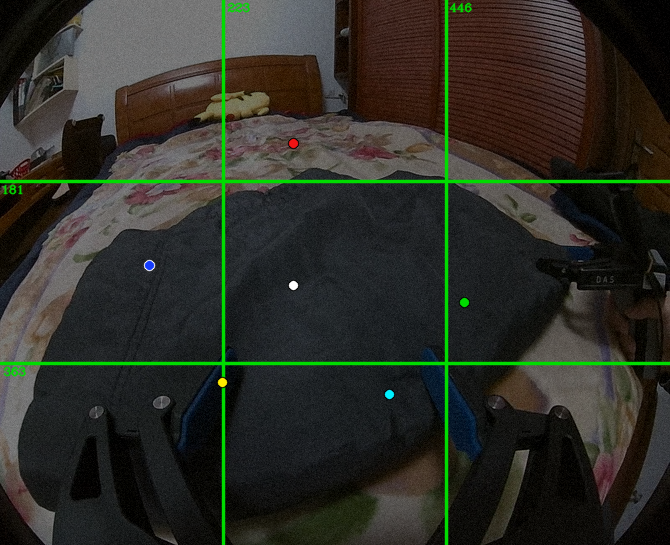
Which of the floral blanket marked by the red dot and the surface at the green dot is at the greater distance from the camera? The floral blanket marked by the red dot
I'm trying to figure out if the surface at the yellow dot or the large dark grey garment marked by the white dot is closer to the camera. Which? The surface at the yellow dot
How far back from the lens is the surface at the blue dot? 187mm
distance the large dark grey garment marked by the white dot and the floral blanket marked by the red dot 738mm
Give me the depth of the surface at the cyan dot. 101mm
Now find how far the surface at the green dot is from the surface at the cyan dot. 75mm
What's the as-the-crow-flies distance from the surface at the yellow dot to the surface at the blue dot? 160mm
